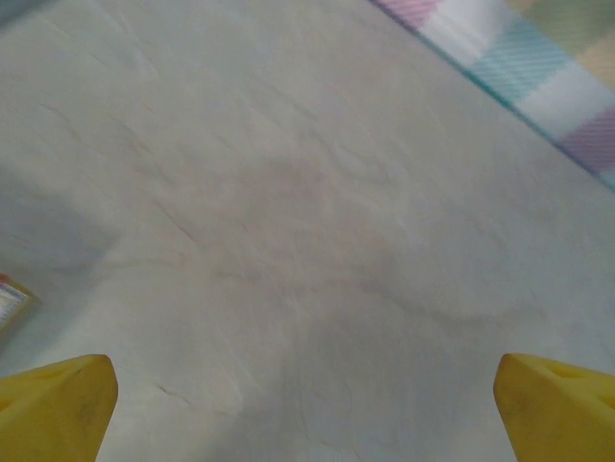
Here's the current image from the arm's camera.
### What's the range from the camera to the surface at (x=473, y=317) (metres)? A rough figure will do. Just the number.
0.35

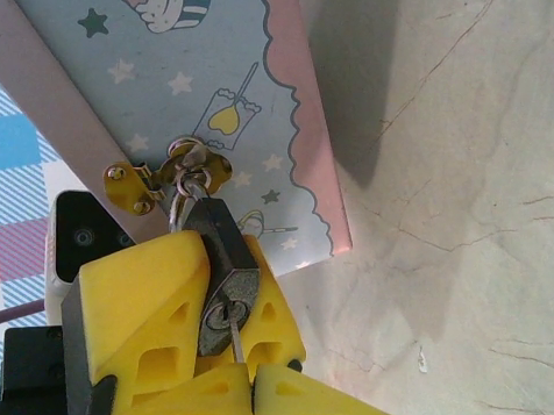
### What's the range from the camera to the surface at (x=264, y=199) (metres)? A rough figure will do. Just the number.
0.16

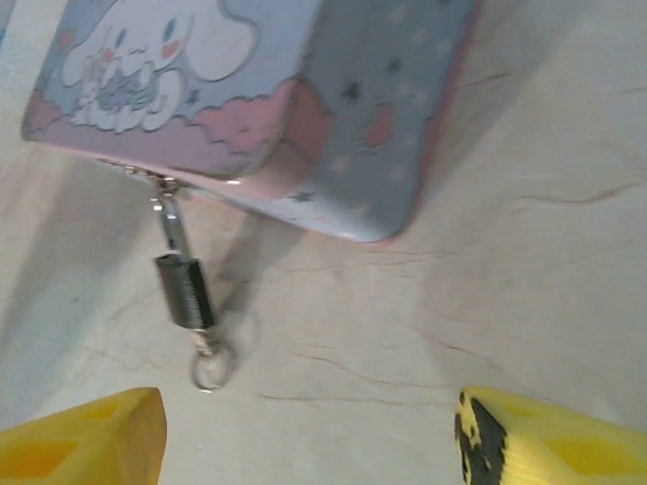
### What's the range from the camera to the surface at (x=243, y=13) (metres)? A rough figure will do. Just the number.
0.12

